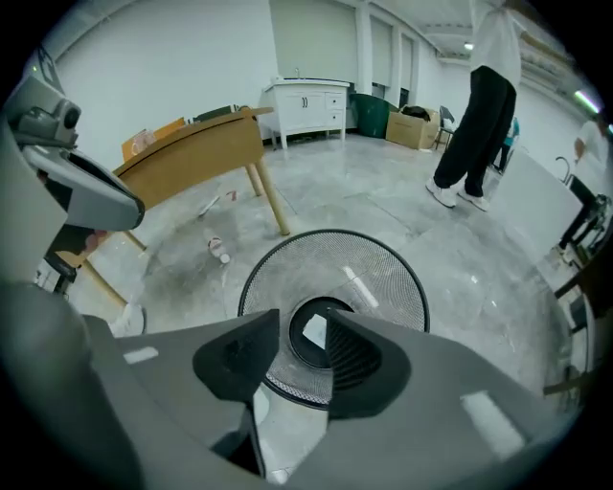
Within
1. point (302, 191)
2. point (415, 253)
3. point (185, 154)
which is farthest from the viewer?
point (302, 191)

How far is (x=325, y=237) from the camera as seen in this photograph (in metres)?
0.24

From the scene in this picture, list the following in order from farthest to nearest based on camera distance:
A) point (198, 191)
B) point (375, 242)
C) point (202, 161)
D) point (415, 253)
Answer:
point (198, 191) > point (415, 253) > point (202, 161) > point (375, 242)

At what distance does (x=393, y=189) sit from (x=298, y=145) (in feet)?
4.59

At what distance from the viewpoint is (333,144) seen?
1.62 m

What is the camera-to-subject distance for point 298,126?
1.52m

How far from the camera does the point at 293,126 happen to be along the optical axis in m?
1.50

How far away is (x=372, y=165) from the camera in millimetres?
1103

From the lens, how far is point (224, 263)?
535 millimetres

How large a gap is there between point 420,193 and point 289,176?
0.91 meters

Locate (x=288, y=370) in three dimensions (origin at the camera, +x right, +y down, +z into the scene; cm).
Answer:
(-3.8, 33.9, 30.2)

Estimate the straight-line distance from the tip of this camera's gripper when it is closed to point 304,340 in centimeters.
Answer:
32.7

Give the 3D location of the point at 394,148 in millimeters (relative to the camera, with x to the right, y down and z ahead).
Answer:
(1178, -1190, 1529)

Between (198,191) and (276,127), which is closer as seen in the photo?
(198,191)

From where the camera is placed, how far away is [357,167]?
105.9 centimetres

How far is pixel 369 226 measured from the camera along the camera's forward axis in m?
0.61

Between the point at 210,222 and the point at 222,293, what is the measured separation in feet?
1.51

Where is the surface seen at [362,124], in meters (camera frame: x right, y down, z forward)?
(0.997, -1.949, 1.978)

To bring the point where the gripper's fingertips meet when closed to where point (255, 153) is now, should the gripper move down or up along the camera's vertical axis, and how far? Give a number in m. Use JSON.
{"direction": "up", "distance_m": 0.280}

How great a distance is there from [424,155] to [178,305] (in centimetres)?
266.0

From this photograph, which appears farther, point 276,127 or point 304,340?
point 276,127

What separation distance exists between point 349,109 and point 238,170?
2222mm

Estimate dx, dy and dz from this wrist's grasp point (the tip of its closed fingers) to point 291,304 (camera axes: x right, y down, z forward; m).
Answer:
(-0.028, 0.141, 0.310)

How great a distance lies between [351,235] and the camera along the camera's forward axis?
23.1cm

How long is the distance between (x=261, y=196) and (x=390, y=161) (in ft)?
4.09

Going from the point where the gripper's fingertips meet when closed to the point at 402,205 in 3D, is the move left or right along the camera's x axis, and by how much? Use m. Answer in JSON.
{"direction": "right", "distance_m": 0.553}
